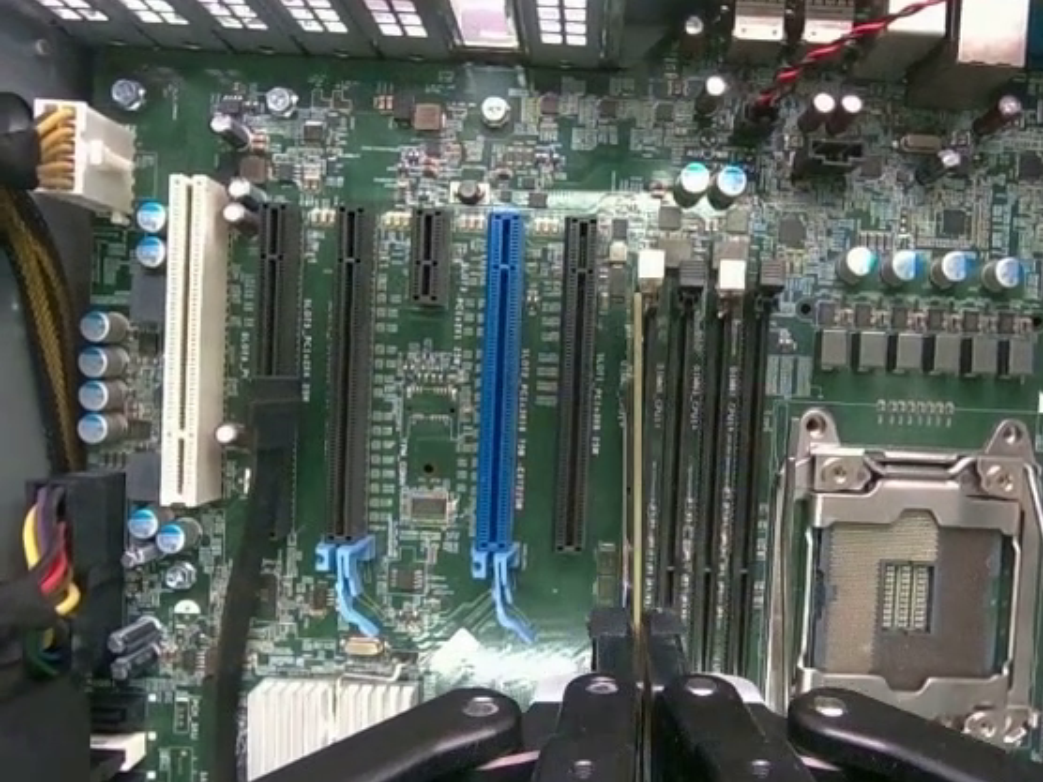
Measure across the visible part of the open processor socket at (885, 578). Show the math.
True span ≈ 7.0 cm
Edges: (798, 575), (1038, 584)
Span in the image = √((1038 - 798)² + (584 - 575)²) = 240 px
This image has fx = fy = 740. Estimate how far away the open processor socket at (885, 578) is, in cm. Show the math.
Distance from the camera = focal length × true span / span in the image = 740 × 7.0 / 240 = 21.6 cm
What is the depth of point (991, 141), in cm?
20.6
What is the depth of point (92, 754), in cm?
19.8
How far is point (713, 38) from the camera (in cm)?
20.0
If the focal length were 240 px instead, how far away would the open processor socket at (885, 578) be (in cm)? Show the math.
Distance from the camera = focal length × true span / span in the image = 240 × 7.0 / 240 = 7.0 cm
